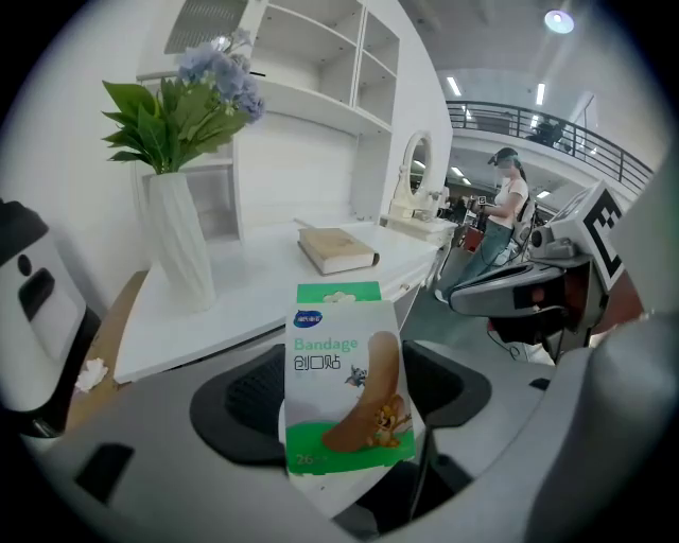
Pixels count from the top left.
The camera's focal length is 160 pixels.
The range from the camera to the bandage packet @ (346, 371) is 0.078 m.
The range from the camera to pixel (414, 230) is 1.095 m.
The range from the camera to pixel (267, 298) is 0.267 m.
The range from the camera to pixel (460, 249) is 3.240 m.
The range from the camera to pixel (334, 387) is 0.073 m.
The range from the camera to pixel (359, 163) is 0.842 m.
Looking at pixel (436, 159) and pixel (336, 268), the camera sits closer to pixel (336, 268).
